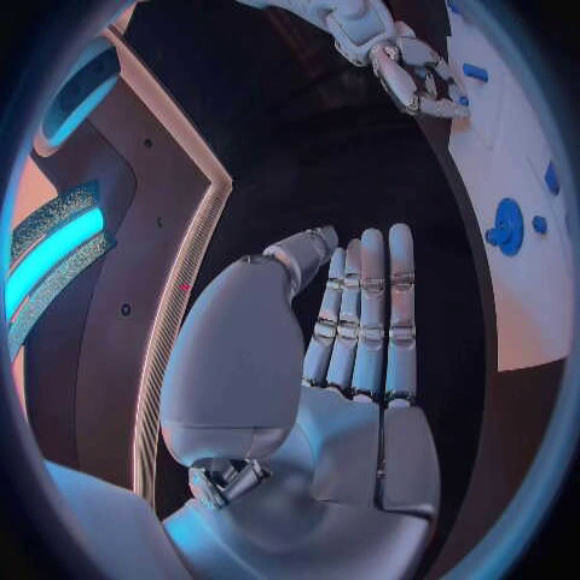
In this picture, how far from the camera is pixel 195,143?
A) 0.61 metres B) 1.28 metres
B) 1.28 metres
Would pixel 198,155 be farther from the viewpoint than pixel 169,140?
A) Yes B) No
A) Yes
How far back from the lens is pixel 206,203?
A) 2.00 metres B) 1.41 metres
B) 1.41 metres
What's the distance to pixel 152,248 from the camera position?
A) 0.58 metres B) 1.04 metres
B) 1.04 metres
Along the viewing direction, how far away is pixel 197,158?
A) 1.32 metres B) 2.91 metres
A) 1.32 metres
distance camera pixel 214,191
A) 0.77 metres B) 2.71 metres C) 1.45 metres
C) 1.45 metres
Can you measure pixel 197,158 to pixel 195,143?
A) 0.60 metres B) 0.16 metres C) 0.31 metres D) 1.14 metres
B) 0.16 metres
